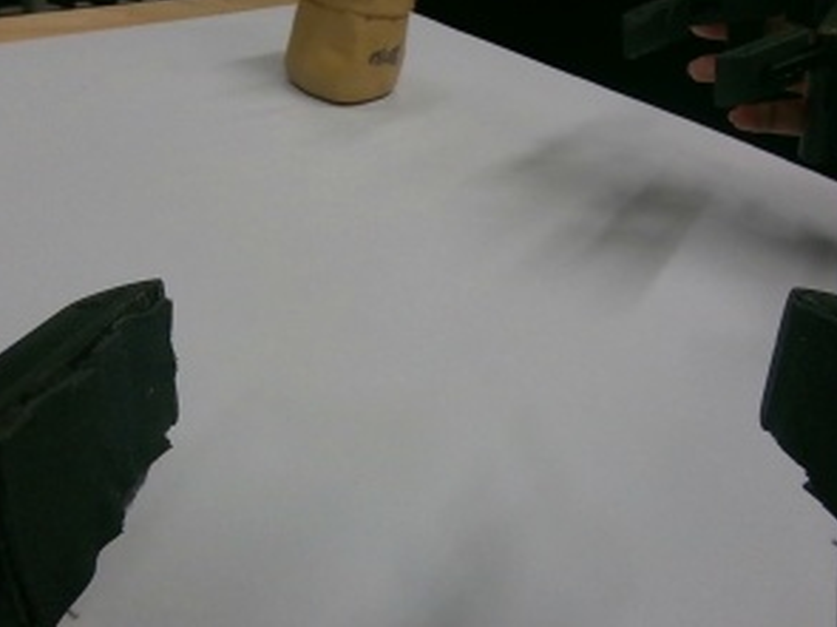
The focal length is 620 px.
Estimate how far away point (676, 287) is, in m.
0.32
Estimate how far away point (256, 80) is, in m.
0.42
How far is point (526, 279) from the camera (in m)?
0.30
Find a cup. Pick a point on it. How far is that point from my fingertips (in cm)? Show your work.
Where the fingertips would meet: pixel (464, 327), depth: about 11.4 cm
Cup: pixel (353, 35), depth: about 39.4 cm
Ahead = object depth - fingertip depth = 39.4 - 11.4 = 28.0 cm
Right of the fingertips: about -4.7 cm
Down from the fingertips: about -16.9 cm
Distance = sqrt(ahead^2 + right^2 + down^2) = sqrt(28.0^2 + (-4.7)^2 + (-16.9)^2) = 33.0 cm
